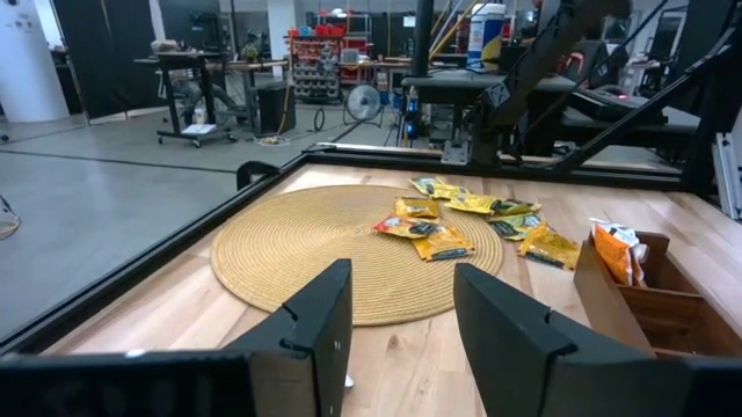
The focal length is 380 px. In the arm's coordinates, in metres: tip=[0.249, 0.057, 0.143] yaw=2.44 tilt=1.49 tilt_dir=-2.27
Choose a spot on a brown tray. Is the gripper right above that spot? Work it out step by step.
Brown tray: pixel (657, 316)
Going straight down, the gripper lands: below the picture
Error right in the picture ~ 0.229 m
Error up in the picture ~ 0.158 m
Picture right, in the arm's axes = (cos(yaw), sin(yaw)) = (cos(2.44), sin(2.44)) = (-0.764, 0.645)
Picture up, in the arm's axes = (-sin(yaw), cos(yaw)) = (-0.645, -0.764)
Move = error right * picture right + error up * picture up = 0.229 * (-0.764, 0.645) + 0.158 * (-0.645, -0.764) = (-0.277, 0.027) m
Goal = tip + move = (0.249, 0.057) + (-0.277, 0.027) = (-0.028, 0.084) m
Length of the move = sqrt((-0.277)**2 + 0.027**2) = 0.278 m
Lined up (within 0.02 m)? 0.278 >= 0.02, so no
